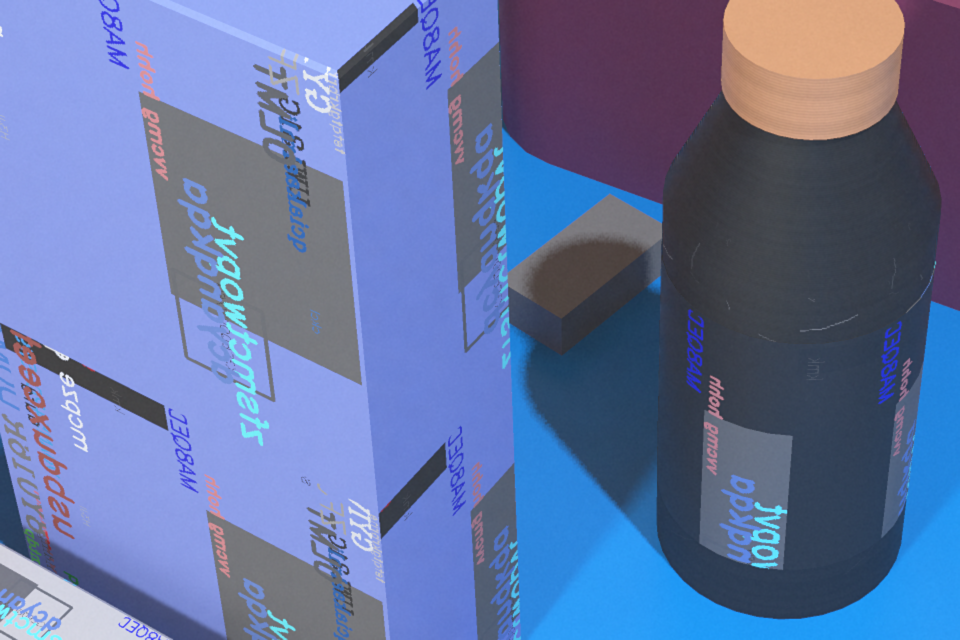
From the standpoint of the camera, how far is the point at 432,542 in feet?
1.48

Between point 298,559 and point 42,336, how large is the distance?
2.35 inches

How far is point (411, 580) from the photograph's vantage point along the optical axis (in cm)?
45.0

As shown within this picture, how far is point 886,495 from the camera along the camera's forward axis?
0.49 m

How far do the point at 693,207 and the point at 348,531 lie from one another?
3.23 inches

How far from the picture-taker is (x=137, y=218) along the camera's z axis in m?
0.42

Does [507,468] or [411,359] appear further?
[507,468]

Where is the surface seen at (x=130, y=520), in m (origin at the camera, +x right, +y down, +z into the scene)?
(-0.064, 0.037, 0.481)

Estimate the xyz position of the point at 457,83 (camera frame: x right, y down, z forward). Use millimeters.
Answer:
(-3, -36, 395)

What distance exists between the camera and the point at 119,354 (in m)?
0.45

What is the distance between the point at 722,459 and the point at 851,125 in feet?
0.25

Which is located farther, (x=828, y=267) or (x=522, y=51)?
(x=522, y=51)

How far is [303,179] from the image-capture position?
1.260 ft

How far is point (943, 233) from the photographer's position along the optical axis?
1.819ft

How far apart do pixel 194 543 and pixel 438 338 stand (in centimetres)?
7.6

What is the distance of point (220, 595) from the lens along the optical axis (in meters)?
0.48

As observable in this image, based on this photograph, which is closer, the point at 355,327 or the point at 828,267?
the point at 355,327
